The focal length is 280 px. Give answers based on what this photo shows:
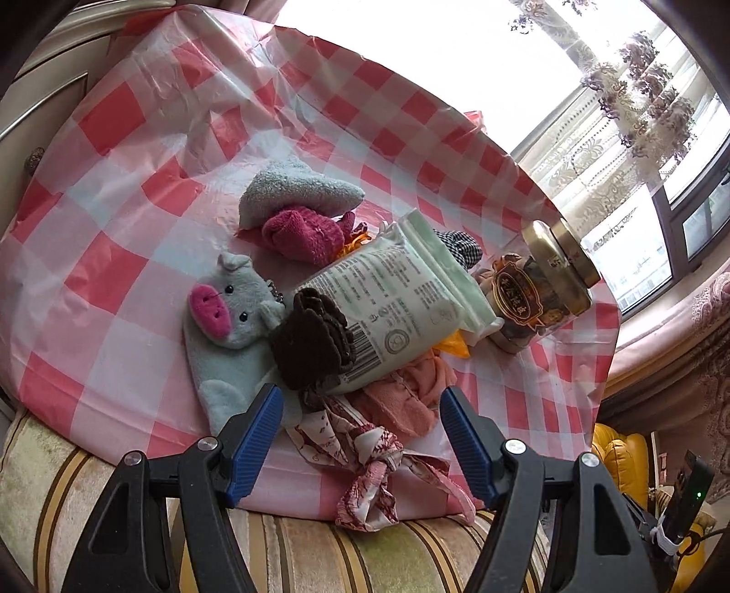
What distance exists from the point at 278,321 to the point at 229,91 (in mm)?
279

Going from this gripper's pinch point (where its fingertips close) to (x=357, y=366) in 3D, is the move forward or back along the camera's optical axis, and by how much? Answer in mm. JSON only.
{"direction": "forward", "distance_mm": 40}

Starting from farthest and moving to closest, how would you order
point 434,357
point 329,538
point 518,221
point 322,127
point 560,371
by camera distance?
point 518,221
point 560,371
point 322,127
point 434,357
point 329,538

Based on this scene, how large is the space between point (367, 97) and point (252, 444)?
21.67 inches

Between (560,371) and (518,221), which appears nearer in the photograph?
(560,371)

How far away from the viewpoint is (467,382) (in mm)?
282

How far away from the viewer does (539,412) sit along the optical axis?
33.4 cm

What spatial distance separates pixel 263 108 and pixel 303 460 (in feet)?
1.329

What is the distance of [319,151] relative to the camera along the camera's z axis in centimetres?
37.9

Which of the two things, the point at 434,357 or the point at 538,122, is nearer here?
the point at 434,357

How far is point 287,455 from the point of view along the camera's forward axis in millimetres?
163

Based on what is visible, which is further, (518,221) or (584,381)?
(518,221)

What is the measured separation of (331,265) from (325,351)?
0.084 metres

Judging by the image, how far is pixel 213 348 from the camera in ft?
0.539

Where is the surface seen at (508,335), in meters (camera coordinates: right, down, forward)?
(0.193, 0.027, 0.329)

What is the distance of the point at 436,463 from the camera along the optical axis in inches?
7.33

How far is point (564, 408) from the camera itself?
0.385 m

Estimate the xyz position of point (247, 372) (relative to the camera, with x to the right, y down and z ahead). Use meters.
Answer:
(-0.071, 0.036, 0.165)

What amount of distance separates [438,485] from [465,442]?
127 mm

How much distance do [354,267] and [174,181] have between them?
207 millimetres

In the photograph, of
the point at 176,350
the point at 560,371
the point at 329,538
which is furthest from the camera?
the point at 560,371

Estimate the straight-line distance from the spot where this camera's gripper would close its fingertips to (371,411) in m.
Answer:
0.065

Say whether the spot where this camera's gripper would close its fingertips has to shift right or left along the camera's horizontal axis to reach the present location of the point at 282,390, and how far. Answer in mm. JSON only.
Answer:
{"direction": "left", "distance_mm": 46}

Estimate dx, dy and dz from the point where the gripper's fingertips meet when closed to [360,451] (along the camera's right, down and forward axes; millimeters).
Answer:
(1, 49, 29)

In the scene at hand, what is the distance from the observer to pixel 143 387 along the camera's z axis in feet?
0.442

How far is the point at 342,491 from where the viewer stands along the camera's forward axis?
0.166 m

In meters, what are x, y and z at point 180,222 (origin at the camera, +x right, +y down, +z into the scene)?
(-0.160, -0.083, 0.205)
